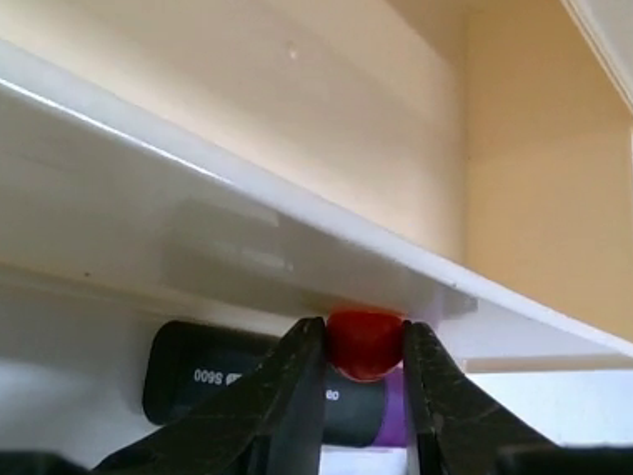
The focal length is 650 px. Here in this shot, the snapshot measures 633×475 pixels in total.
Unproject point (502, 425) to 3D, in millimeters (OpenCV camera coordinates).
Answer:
(24, 24, 81)

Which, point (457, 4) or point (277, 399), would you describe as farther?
point (457, 4)

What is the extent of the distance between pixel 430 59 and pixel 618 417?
29.2 cm

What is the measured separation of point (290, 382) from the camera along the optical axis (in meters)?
0.10

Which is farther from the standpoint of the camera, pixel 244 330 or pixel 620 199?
pixel 620 199

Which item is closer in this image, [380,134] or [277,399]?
[277,399]

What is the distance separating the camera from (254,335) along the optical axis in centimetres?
15.5

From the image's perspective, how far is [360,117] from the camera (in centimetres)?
22.8

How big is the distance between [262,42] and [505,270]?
124mm

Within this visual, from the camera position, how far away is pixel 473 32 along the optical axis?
289 mm

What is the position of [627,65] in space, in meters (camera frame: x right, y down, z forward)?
(0.097, -0.054, 0.196)

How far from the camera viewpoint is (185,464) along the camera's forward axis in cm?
7.1

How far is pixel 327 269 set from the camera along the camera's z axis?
0.10 m

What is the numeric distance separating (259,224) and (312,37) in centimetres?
14.2

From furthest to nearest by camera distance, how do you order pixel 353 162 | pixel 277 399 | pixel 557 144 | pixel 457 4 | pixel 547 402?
pixel 547 402 > pixel 457 4 > pixel 557 144 > pixel 353 162 > pixel 277 399

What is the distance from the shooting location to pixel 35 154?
68 mm

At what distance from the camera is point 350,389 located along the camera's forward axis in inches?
7.01

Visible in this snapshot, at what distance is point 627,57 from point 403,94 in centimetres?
8.4

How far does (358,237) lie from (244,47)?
0.384 feet

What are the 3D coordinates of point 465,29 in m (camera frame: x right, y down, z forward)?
(0.067, -0.094, 0.291)

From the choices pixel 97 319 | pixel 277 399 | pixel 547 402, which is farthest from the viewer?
pixel 547 402

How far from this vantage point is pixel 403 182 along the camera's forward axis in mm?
243

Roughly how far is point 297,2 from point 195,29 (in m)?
0.04
